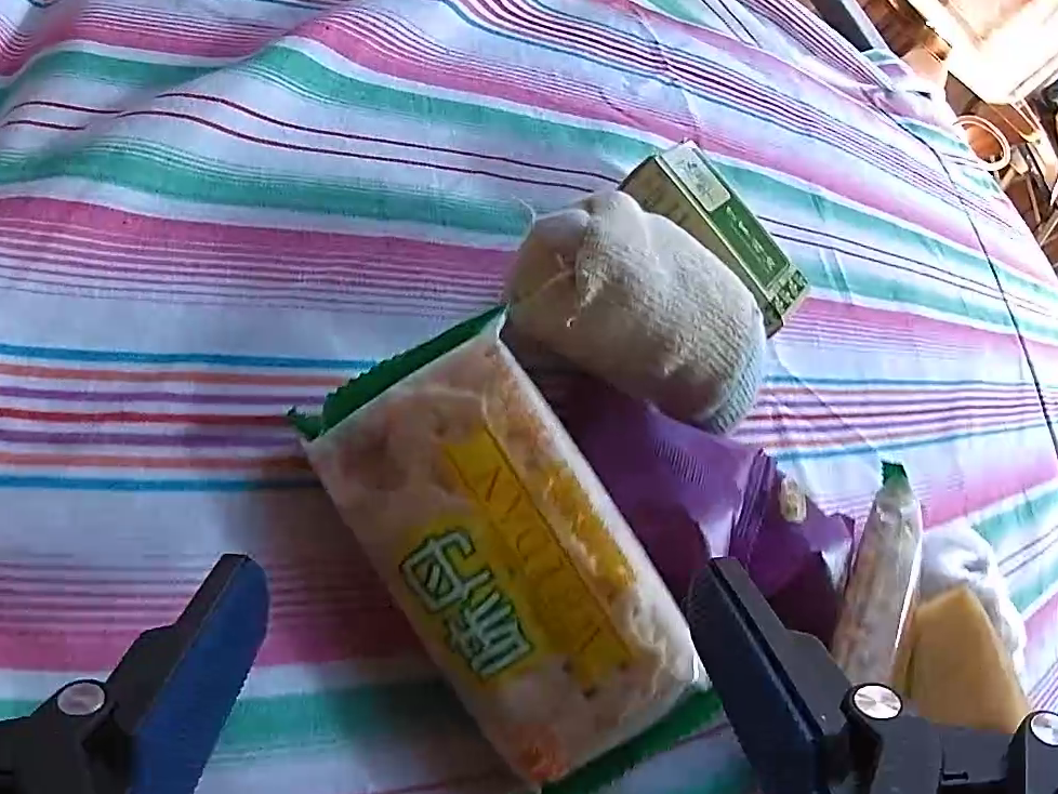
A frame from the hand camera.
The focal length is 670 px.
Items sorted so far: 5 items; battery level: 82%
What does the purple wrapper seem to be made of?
It seems to be made of thin, shiny plastic.
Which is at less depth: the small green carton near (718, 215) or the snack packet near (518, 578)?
snack packet
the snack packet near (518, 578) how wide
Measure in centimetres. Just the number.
5.0
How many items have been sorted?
5 items
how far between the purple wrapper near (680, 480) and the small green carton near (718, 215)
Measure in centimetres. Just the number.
10.1
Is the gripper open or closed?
Wide open.
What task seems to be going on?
The gripper seems to be about to pick up an item from a small pile on a striped cloth.
